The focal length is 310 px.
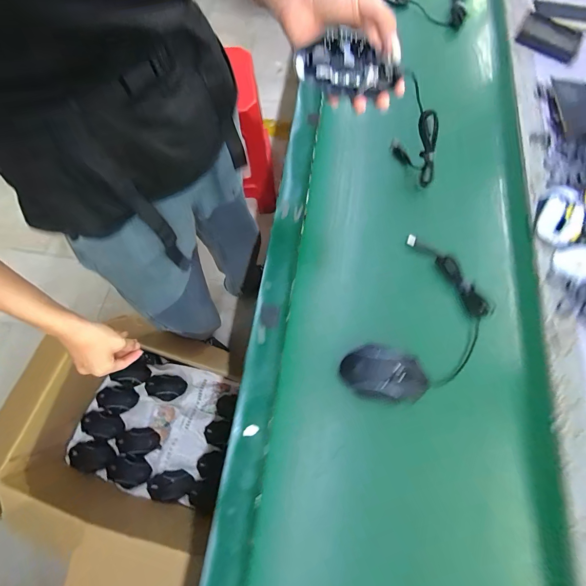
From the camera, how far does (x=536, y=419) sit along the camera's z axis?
44.9 centimetres

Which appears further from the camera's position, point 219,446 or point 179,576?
point 219,446

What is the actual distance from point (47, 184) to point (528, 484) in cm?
71.0

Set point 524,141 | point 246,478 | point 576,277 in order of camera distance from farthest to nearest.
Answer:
point 524,141, point 576,277, point 246,478

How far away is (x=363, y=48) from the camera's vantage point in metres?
0.319

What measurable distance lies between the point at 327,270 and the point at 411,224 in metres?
0.189

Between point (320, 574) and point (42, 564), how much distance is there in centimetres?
98.2

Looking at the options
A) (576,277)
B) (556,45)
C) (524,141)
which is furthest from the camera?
(556,45)

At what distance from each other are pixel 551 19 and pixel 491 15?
0.129m

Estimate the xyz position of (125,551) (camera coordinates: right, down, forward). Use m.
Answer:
(-0.349, 0.537, 0.644)

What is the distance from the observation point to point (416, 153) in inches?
21.85

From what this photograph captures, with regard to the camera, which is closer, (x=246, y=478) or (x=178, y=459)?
(x=246, y=478)

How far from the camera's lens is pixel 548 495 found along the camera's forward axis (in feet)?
1.377

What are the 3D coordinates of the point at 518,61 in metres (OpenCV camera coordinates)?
(0.497, -0.510, 0.682)

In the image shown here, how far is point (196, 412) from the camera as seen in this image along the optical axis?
0.927 meters

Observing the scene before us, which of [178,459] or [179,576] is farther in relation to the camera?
[178,459]

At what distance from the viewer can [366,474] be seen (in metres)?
0.517

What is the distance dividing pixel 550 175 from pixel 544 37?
39.5cm

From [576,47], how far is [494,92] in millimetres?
209

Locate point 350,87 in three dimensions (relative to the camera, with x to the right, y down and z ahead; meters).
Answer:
(0.060, -0.215, 0.324)

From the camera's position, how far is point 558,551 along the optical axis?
0.395 meters

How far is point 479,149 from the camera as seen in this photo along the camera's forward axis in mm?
660

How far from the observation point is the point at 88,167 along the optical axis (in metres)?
0.332
